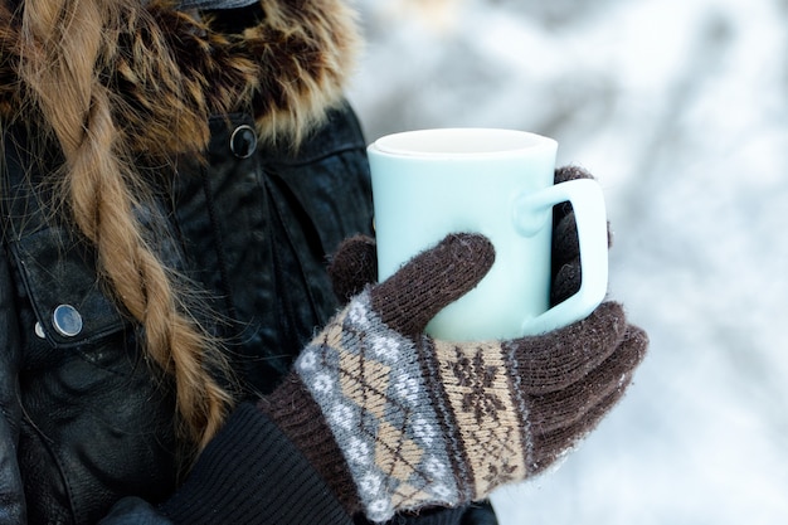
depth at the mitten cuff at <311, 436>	58.6 centimetres.
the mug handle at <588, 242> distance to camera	54.5 centimetres.
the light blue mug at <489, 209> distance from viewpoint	55.1 centimetres.
